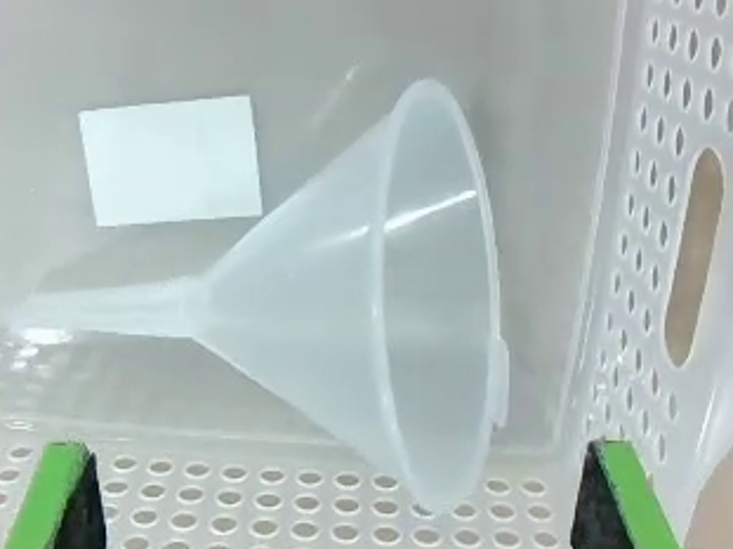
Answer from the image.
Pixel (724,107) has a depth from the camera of 17.7 centimeters.
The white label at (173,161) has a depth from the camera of 24.1 centimeters.
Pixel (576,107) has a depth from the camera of 23.7 centimeters.
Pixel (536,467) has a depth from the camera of 28.0 centimeters.
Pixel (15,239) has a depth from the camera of 25.1 centimeters.
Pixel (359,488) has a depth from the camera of 26.8 centimeters.
